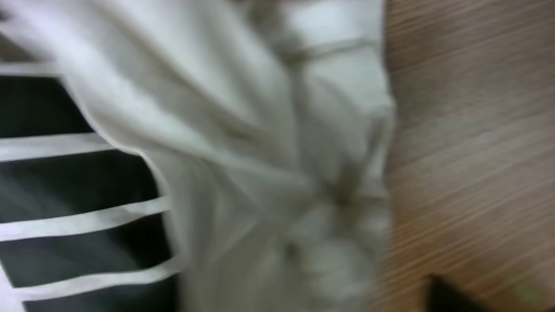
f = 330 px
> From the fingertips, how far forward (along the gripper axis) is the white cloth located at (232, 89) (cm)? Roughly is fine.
9
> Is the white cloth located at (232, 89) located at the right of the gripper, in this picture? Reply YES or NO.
NO
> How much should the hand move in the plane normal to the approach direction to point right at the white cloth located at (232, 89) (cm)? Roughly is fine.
left by 4 and up by 4
